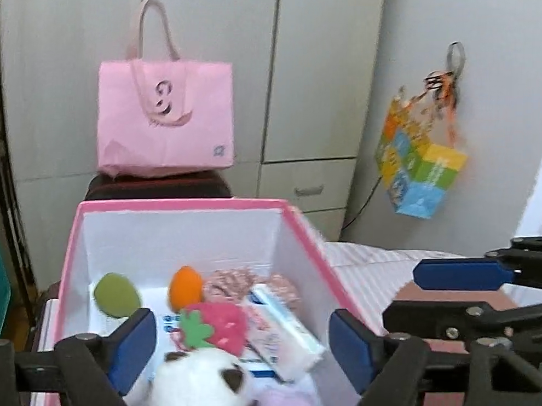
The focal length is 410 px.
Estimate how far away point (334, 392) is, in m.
0.303
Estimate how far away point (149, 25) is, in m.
0.899
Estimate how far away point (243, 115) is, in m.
1.111
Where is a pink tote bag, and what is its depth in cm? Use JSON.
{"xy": [166, 119], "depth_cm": 91.6}
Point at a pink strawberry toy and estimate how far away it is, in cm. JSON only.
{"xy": [218, 324], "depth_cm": 32.3}
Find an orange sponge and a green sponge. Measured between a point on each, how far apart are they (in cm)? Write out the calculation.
Orange sponge: at (186, 286), depth ≈ 38.5 cm
Green sponge: at (116, 297), depth ≈ 37.7 cm
Gap in the image plane ≈ 6.8 cm
Depth gap = 38.5 - 37.7 = 0.8 cm
Straight-line distance = √(gap in the image plane² + depth gap²) = √(6.8² + 0.8²) = 6.8 cm
